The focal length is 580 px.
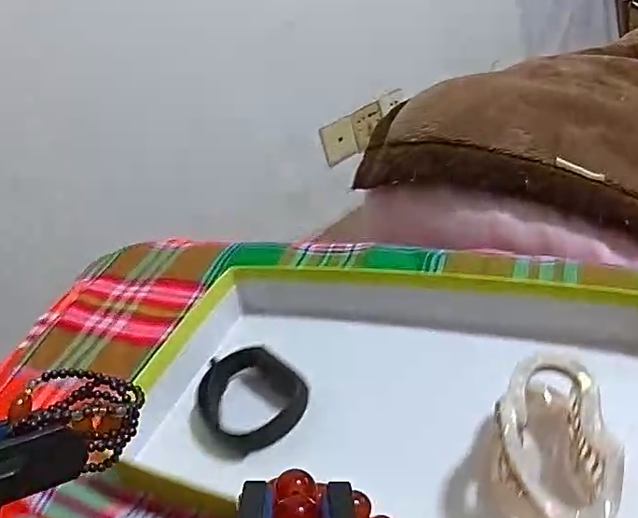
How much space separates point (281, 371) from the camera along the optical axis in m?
0.29

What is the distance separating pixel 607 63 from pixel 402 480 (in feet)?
1.58

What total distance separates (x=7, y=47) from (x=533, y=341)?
85.1 cm

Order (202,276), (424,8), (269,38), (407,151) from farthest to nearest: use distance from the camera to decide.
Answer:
(424,8)
(269,38)
(407,151)
(202,276)

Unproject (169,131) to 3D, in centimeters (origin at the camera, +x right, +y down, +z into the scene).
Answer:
(-26.2, -23.4, 98.7)

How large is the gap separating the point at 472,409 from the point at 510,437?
0.219ft

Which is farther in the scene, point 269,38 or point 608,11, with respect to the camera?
point 608,11

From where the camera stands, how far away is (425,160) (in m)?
0.47

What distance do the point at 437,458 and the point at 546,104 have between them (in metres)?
0.34

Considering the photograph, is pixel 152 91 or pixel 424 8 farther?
pixel 424 8

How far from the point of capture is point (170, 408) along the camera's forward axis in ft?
1.04

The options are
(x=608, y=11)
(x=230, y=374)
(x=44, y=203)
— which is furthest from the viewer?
(x=608, y=11)

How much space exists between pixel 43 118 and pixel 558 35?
1.53 metres

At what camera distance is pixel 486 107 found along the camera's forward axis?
480 mm

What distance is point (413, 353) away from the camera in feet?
1.00

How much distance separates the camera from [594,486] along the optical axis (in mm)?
174

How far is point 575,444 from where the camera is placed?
19.4 centimetres

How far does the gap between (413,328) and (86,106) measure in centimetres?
76.7

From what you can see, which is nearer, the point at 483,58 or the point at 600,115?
the point at 600,115

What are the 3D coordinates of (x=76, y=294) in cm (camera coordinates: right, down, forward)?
(-20.9, 2.6, 46.7)

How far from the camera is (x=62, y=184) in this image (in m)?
0.89

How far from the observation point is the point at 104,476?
287 millimetres

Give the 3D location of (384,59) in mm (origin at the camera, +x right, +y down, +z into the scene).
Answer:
(151, -459, 1253)
